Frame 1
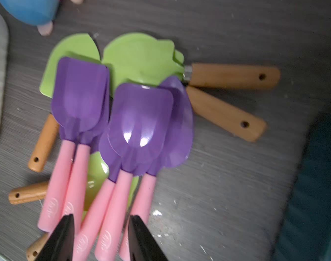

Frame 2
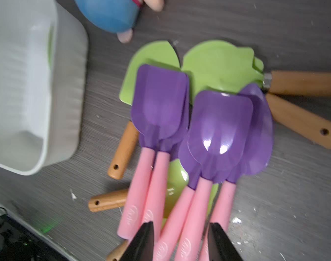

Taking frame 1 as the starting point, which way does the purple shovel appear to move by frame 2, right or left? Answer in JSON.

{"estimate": "right"}

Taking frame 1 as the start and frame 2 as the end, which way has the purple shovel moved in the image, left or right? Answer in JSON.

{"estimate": "right"}

